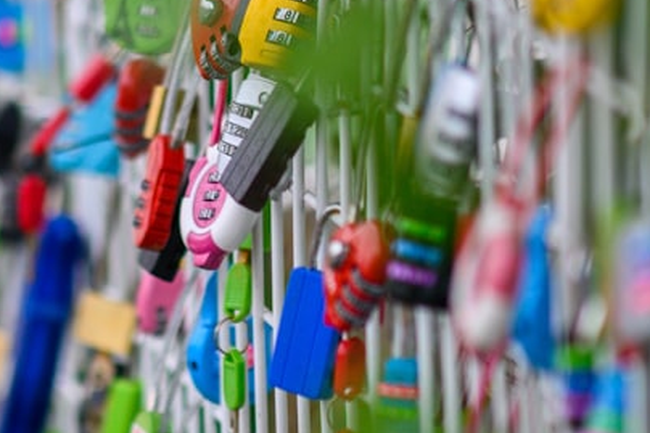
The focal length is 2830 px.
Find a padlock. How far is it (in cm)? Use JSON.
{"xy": [42, 335], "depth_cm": 102.6}
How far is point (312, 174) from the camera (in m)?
0.843
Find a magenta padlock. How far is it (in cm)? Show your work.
Position in the image: (206, 190)
Opposite edges: (200, 268), (250, 73)
Apparent size = sqrt((250 - 200)**2 + (268 - 73)**2) = 201 px
Real size ~ 6.0 cm
Depth = focal length * real size / apparent size = 2830 * 6.0 / 201 = 84.5 cm
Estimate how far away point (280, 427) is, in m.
0.859
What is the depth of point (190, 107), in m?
0.897
